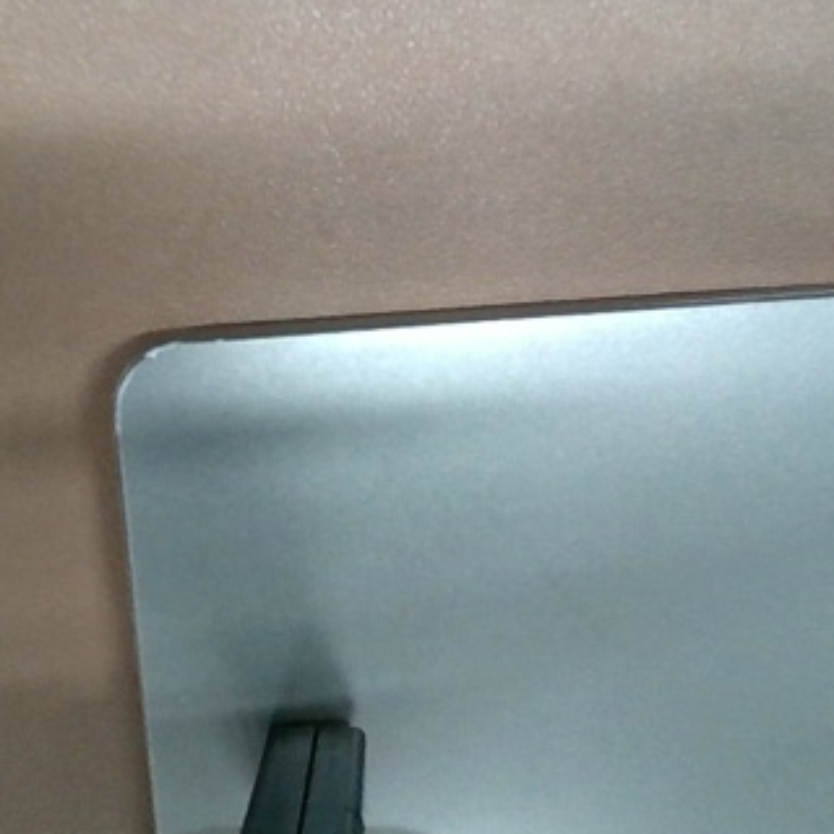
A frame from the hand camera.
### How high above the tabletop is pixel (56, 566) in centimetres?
0.0 centimetres

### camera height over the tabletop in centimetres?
14.4 centimetres

